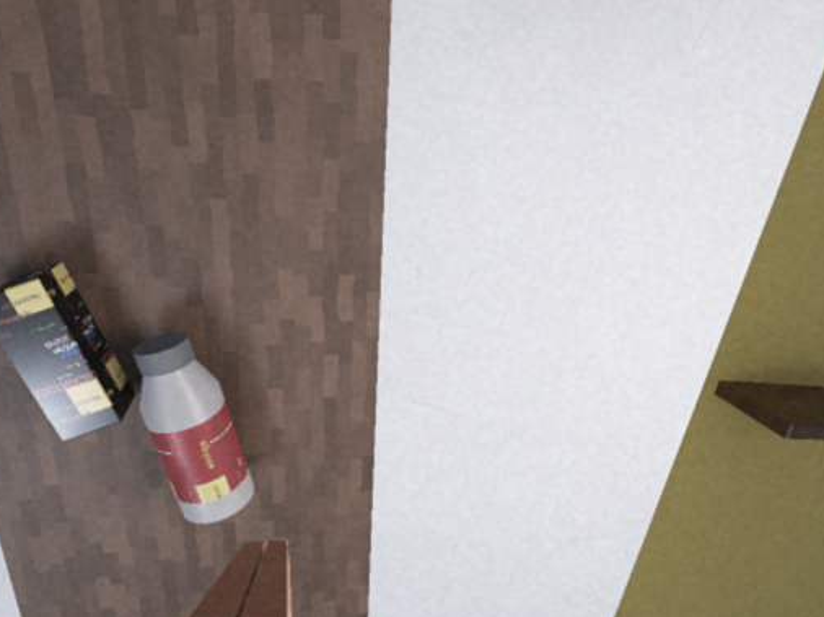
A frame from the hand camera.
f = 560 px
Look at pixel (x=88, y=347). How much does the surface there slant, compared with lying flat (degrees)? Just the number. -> 89
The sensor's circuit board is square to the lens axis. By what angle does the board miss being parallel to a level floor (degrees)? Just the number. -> 22
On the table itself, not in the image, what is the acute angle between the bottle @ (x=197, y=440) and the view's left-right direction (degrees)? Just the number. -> 81
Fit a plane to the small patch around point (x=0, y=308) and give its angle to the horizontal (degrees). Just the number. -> 0
